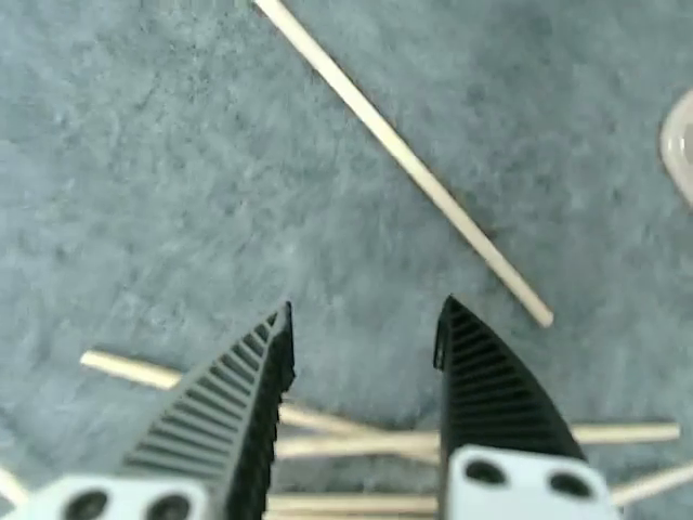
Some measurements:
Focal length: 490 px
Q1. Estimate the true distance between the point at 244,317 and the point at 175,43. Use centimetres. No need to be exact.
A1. 9 cm

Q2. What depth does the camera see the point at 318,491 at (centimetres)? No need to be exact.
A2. 19 cm

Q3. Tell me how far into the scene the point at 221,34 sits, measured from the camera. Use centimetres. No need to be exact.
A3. 15 cm

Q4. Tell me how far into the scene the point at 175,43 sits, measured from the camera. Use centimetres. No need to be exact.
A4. 15 cm

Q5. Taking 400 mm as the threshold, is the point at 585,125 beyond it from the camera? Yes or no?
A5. no

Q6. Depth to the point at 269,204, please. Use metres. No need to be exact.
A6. 0.16 m

